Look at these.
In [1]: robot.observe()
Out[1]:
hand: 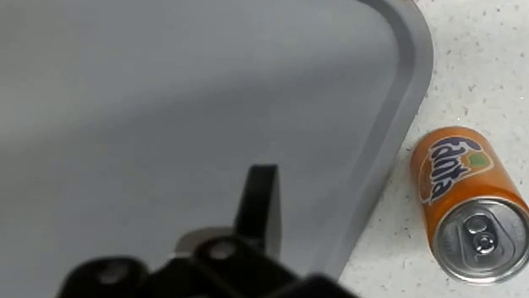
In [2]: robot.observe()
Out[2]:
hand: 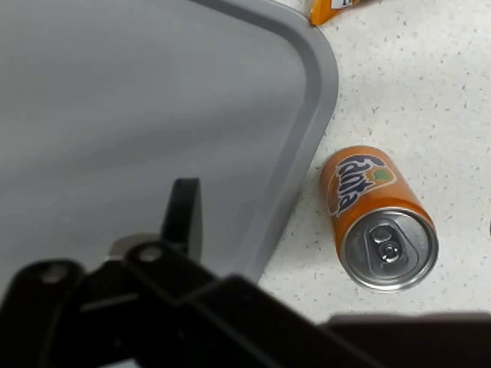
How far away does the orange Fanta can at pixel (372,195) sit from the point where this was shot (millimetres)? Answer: 308 mm
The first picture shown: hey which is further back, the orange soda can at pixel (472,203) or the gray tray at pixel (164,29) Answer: the gray tray
